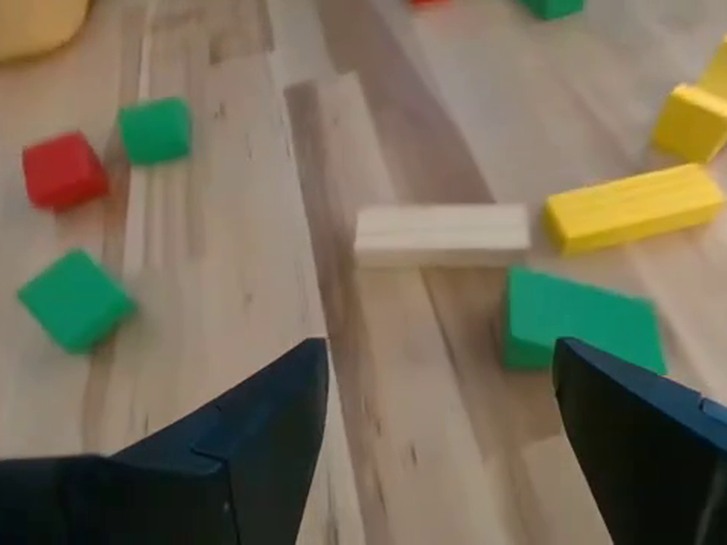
Which half of the photo should I crop off to remove the green wedge, right or left?
=> Right
If you kept only the pixel columns with index below width / 2, would the yellow bar at (633, 205) still be visible?
=> No
Split the photo with one vertical cut so the green wedge and the tan bar at (439, 235) land in different parts: is the green wedge in the left or right part?
=> Right
Reading the photo row by row from the top, which of the red cube at (62, 168) or the green wedge would you reach first?
=> The red cube
Suppose the red cube at (62, 168) is pushed on its left side, camera view. Does it slide toward the yellow bar at (633, 205)?
=> Yes
Suppose the red cube at (62, 168) moved straight down the image without any sideways drift. Would it end up in the right half of the frame?
=> No
